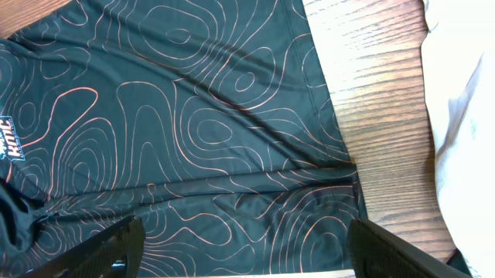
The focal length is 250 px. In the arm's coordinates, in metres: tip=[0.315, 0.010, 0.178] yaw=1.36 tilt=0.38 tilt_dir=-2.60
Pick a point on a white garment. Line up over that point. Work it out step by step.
White garment: pixel (458, 49)
Spot straight below the gripper: (291, 144)
Gap right in the picture ≈ 0.140 m
Gap up in the picture ≈ 0.093 m
Picture right, in the arm's axes = (cos(yaw), sin(yaw)) = (cos(1.36), sin(1.36)) = (0.209, 0.978)
Picture up, in the arm's axes = (-sin(yaw), cos(yaw)) = (-0.978, 0.209)
Move = gap right · picture right + gap up · picture up = 0.140 · (0.209, 0.978) + 0.093 · (-0.978, 0.209) = (-0.062, 0.156) m
New position = tip + move = (0.315, 0.010) + (-0.062, 0.156) = (0.253, 0.166) m
Length of the move = √((-0.062)² + 0.156²) = 0.168 m
Already lined up (within 0.02 m)? 0.168 ≥ 0.02, so no
